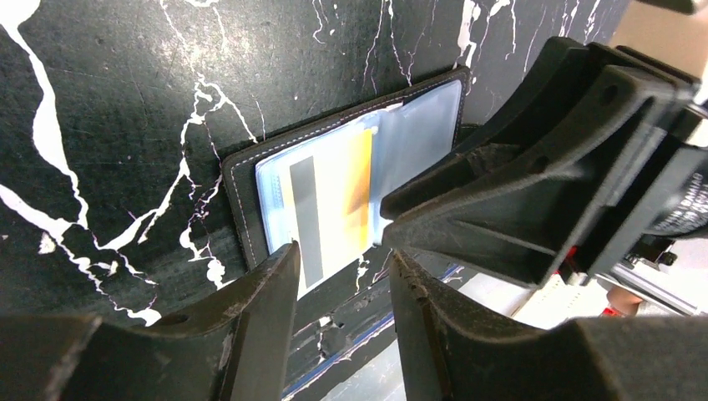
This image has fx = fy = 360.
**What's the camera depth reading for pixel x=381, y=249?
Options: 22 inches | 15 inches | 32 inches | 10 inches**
10 inches

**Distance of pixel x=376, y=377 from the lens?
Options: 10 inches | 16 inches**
16 inches

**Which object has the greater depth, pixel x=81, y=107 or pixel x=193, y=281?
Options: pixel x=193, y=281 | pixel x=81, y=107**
pixel x=193, y=281

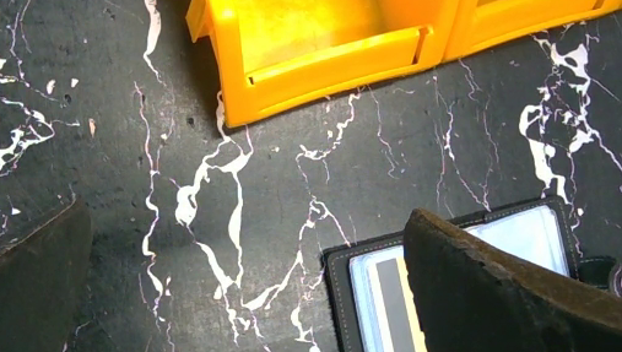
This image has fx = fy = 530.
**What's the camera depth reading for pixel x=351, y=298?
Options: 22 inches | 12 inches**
12 inches

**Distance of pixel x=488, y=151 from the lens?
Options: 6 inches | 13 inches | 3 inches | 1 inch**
13 inches

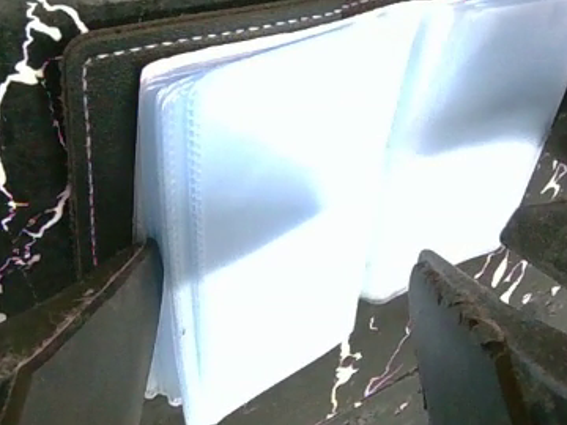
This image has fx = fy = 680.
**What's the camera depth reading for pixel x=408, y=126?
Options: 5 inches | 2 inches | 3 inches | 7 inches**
7 inches

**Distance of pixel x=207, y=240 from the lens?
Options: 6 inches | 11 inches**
6 inches

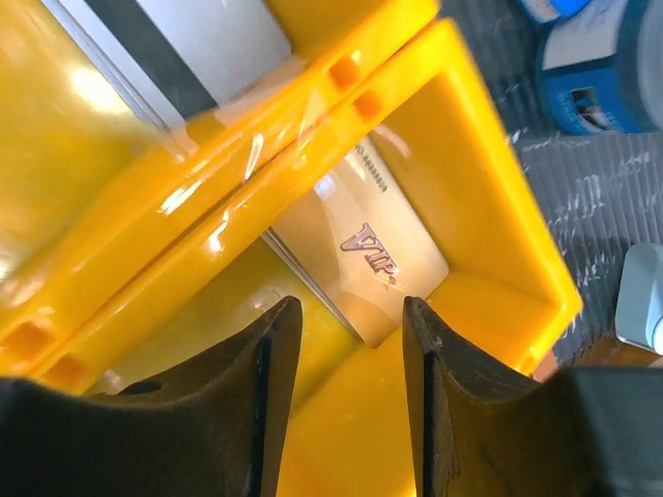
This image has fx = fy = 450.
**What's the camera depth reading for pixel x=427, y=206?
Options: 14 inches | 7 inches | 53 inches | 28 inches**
7 inches

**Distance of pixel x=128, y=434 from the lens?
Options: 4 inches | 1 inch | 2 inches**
2 inches

